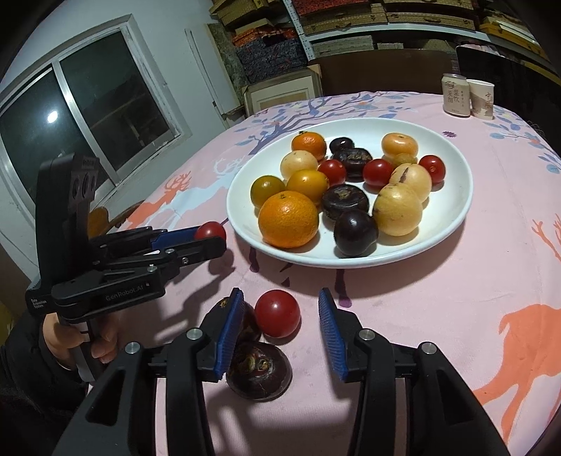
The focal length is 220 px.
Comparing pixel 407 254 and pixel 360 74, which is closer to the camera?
pixel 407 254

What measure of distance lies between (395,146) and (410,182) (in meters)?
0.07

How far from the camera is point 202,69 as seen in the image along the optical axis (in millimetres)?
1127

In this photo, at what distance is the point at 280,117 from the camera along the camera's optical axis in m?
0.51

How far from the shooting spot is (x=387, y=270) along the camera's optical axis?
0.476 feet

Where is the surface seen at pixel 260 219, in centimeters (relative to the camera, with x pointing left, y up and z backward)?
(1.7, 1.5, -16.6)

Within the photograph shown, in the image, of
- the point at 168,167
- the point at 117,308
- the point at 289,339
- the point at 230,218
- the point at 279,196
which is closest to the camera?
the point at 117,308

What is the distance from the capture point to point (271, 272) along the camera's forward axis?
7.12 inches

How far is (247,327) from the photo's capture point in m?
0.13

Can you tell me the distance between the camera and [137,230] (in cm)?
18.5

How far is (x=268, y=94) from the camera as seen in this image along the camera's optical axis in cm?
130.3

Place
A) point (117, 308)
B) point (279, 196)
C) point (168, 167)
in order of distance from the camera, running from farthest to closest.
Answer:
point (168, 167) → point (279, 196) → point (117, 308)

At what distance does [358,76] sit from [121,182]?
1.57 m

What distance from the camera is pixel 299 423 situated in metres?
0.09

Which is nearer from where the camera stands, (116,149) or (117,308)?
(117,308)

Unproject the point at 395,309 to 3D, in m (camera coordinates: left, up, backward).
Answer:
(-0.075, -0.046, -0.123)

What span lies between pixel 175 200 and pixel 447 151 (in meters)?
0.42

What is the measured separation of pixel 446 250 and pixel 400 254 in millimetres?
64

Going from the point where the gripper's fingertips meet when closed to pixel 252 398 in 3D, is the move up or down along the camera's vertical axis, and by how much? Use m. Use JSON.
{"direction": "down", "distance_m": 0.054}

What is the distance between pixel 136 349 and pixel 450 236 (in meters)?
0.21

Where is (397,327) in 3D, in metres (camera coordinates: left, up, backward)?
(-0.073, -0.056, -0.115)

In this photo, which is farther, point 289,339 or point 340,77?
point 340,77

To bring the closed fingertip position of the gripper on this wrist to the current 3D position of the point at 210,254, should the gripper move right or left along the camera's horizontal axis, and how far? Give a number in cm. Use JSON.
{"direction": "left", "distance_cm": 6.0}

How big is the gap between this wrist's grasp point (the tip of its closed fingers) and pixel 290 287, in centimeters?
3.7

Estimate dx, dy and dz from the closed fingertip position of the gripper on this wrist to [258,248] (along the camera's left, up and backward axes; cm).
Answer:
(1.8, 3.0, -2.5)

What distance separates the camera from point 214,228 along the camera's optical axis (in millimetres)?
182

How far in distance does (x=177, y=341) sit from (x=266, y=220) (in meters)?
0.11
